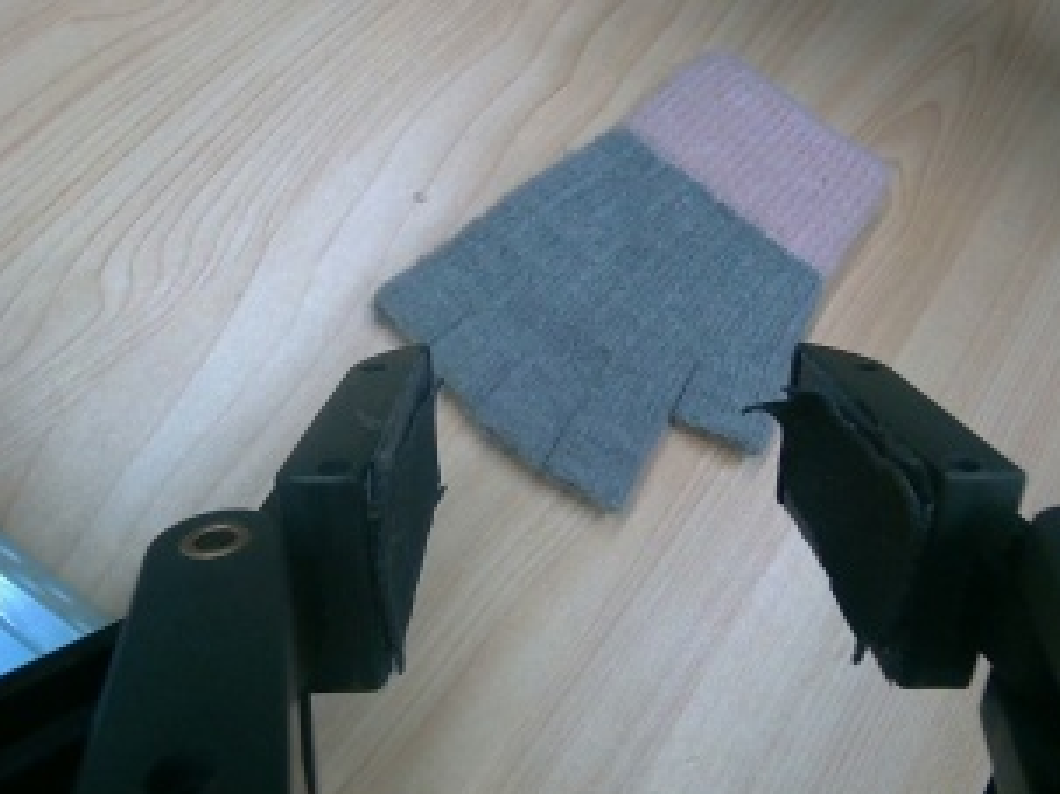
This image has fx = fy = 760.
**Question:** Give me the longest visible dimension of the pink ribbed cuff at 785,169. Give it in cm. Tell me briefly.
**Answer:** Looks like 8.6 centimetres.

